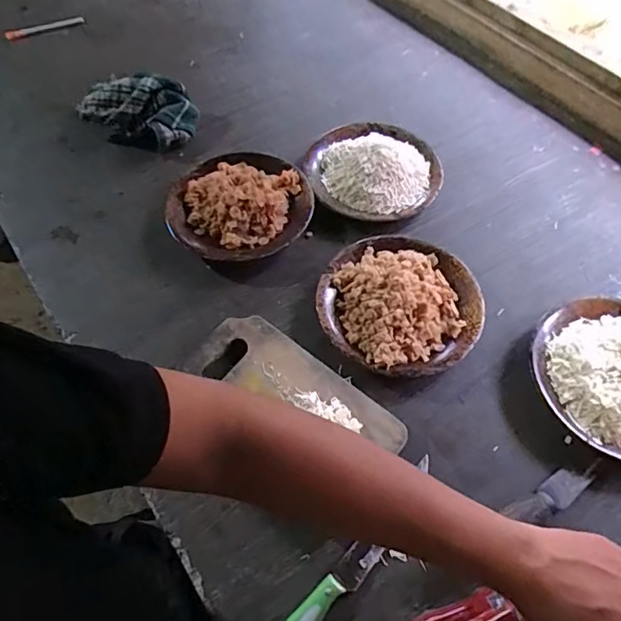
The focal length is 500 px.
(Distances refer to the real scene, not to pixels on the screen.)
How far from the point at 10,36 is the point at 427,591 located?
1119 mm

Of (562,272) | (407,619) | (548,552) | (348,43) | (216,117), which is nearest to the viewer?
(548,552)

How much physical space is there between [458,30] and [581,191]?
0.382 m

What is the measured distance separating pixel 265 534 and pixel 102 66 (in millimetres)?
963

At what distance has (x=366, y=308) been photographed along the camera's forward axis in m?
0.550

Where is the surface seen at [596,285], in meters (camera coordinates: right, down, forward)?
(0.350, -0.031, 0.607)

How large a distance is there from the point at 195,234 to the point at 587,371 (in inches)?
18.85

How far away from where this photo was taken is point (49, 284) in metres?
0.640

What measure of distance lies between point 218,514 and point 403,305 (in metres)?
0.286

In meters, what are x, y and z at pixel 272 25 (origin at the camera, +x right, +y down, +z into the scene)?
(-0.069, -0.518, 0.902)

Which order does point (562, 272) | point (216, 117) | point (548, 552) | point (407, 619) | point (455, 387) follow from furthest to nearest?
point (216, 117), point (562, 272), point (455, 387), point (407, 619), point (548, 552)

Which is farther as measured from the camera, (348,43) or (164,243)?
(348,43)

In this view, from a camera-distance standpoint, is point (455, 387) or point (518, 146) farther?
point (518, 146)

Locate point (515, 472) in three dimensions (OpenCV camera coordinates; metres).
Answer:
(0.208, 0.164, 0.502)

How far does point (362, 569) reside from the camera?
0.448 metres

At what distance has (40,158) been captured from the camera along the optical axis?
77.5 cm

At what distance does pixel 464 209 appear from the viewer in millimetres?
665

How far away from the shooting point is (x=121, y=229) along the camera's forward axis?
665 millimetres

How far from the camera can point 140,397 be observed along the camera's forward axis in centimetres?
29.3

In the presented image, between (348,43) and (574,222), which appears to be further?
(348,43)

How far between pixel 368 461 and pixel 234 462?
9.6cm

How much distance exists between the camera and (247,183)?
0.647m

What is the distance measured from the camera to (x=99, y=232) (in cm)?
66.8
